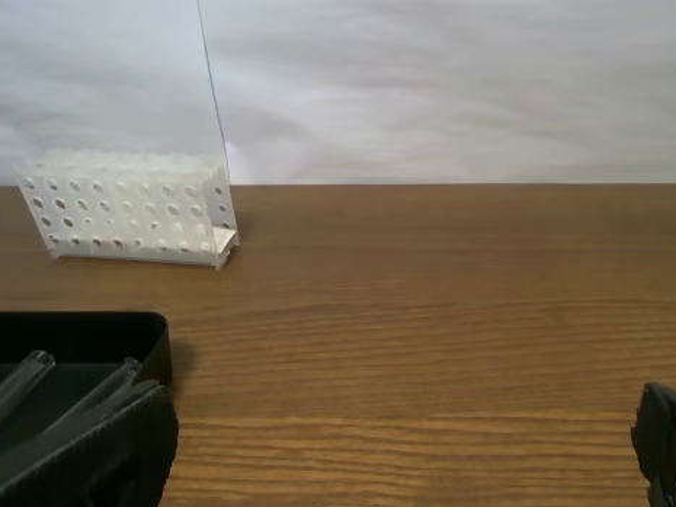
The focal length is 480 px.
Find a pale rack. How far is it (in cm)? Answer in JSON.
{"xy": [133, 205], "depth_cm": 43.6}
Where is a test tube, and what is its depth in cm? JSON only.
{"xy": [0, 401], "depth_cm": 31.0}
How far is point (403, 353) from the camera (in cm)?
35.9
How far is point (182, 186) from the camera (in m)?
0.42
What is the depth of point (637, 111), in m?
0.59
